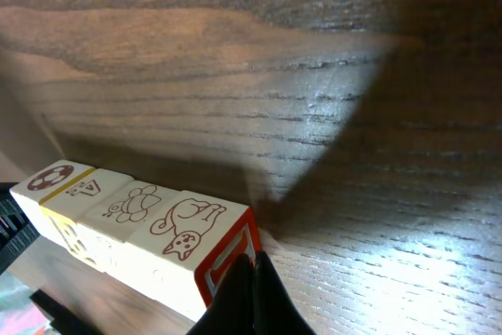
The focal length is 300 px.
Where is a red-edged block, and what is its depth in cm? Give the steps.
Position in the image: (241, 242)
Edge pixels: (201, 293), (256, 228)
Apparent size = sqrt((256 - 201)^2 + (293 - 228)^2) = 85 px
Physical size: about 2.7 cm
Depth = focal length * physical size / apparent size = 300 * 2.7 / 85 = 9.5 cm
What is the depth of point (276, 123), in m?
0.08
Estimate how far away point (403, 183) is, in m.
0.07
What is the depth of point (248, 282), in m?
0.08
